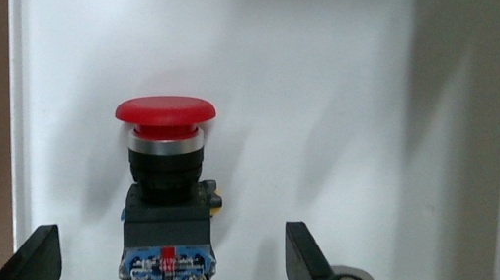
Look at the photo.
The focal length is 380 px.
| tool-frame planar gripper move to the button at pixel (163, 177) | Left: 0 centimeters / up: 3 centimeters. |
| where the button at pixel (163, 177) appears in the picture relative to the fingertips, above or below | Above. |
